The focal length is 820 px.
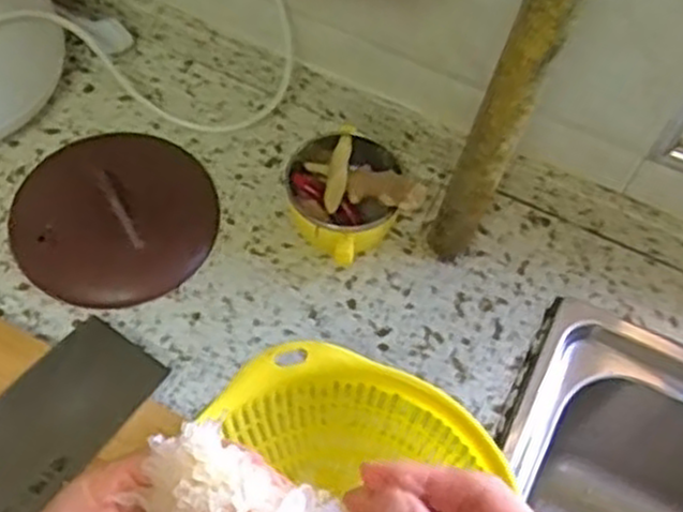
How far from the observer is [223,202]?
70.5 cm

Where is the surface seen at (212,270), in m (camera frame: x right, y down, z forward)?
(-0.106, 0.012, 0.672)

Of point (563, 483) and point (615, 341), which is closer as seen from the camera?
point (615, 341)

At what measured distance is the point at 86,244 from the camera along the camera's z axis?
0.654 metres

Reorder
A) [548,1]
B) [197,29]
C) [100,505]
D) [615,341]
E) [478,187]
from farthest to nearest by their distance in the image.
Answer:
1. [197,29]
2. [615,341]
3. [478,187]
4. [548,1]
5. [100,505]

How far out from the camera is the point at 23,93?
690 millimetres

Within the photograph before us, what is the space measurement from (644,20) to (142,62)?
45.2 centimetres

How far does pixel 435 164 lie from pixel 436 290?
0.121 m

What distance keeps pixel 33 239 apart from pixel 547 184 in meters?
0.428

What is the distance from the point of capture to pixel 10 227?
673 mm

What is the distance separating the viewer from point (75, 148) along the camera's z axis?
71.2 centimetres

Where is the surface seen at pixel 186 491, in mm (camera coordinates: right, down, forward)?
(-57, 87, 301)

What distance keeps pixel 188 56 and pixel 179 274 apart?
23.3cm

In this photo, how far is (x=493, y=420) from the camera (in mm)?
621

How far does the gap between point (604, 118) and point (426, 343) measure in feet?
0.710

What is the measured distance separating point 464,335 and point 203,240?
228 mm

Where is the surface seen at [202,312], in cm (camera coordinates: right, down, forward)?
(-11.1, 4.5, 65.1)

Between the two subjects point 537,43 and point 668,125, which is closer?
point 537,43

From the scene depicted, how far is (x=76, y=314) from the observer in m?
0.642

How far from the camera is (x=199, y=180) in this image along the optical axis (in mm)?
717

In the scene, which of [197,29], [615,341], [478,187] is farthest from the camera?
[197,29]

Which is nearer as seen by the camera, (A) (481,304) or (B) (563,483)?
(A) (481,304)

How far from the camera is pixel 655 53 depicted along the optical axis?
55.8 centimetres
